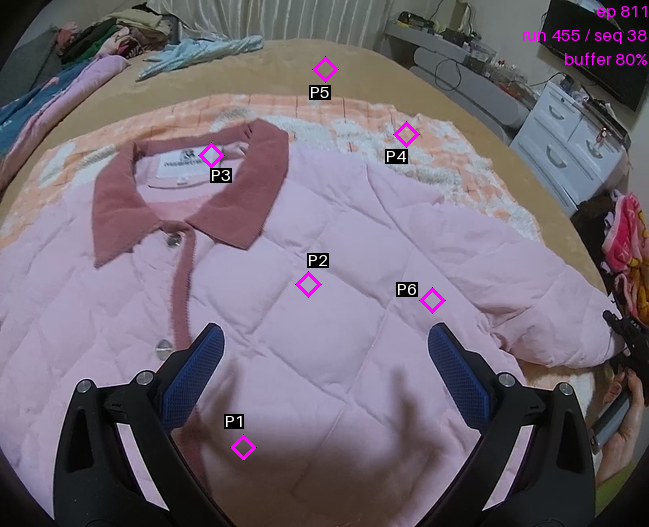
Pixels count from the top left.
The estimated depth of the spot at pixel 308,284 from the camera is 18 centimeters.
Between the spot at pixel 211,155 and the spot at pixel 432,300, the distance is 27 centimeters.
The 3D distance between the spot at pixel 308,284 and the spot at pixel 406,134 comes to 34 centimeters.
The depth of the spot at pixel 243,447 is 11 centimeters.
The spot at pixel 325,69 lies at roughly 58 centimeters from the camera.
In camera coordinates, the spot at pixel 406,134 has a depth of 37 centimeters.
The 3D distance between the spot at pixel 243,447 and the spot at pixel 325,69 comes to 82 centimeters.
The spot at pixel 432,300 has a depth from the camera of 18 centimeters.
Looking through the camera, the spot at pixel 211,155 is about 25 centimeters away.
